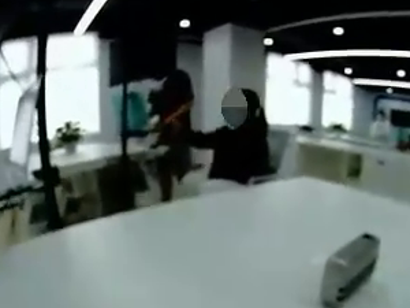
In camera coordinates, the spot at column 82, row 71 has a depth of 3.4 metres.
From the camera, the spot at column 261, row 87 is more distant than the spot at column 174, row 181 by 1.4 metres.
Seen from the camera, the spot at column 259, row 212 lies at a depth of 0.7 metres.
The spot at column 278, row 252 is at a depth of 0.5 metres.
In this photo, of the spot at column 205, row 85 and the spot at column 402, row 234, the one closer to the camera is the spot at column 402, row 234.
